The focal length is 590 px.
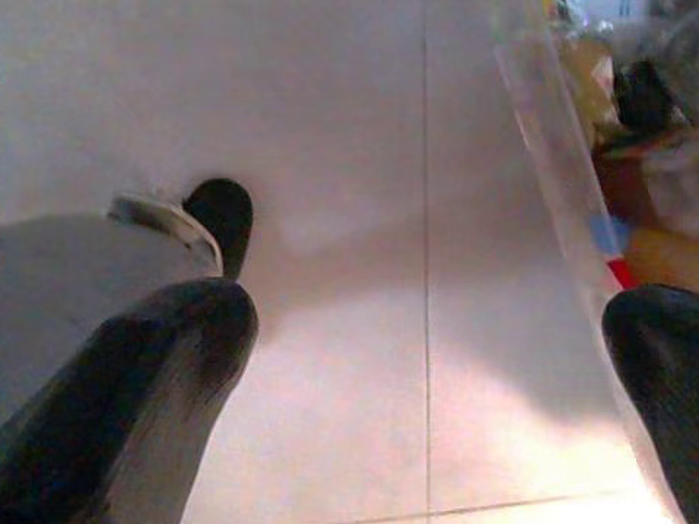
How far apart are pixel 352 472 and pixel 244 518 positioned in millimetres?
132

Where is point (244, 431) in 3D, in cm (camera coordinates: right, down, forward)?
(-11.5, 18.7, 66.0)

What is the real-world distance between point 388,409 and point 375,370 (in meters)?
0.052

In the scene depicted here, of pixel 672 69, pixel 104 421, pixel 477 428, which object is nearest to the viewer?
pixel 104 421

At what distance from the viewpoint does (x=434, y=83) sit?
0.618 m

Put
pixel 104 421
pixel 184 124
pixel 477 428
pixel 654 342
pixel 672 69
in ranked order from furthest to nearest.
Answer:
1. pixel 477 428
2. pixel 184 124
3. pixel 672 69
4. pixel 654 342
5. pixel 104 421

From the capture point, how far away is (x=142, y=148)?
1.951 feet

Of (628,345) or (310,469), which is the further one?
(310,469)

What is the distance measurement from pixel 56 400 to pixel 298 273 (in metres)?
0.570

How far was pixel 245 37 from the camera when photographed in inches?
23.19

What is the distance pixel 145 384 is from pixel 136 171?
573 millimetres

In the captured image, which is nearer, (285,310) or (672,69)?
(672,69)

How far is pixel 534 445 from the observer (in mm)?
715

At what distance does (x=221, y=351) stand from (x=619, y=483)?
31.18 inches

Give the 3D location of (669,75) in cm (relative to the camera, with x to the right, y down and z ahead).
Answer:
(21.9, -12.8, 38.4)

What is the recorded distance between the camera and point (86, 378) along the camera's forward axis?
0.224 ft

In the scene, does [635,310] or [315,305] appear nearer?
[635,310]

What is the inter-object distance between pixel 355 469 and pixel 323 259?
25.1 centimetres

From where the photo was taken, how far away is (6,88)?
1.868ft

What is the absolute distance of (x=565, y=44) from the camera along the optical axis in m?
0.403

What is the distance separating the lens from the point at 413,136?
626 millimetres

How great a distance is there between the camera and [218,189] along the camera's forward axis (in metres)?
0.604

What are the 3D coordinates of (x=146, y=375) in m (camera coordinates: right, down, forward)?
(-0.023, 0.013, 0.070)
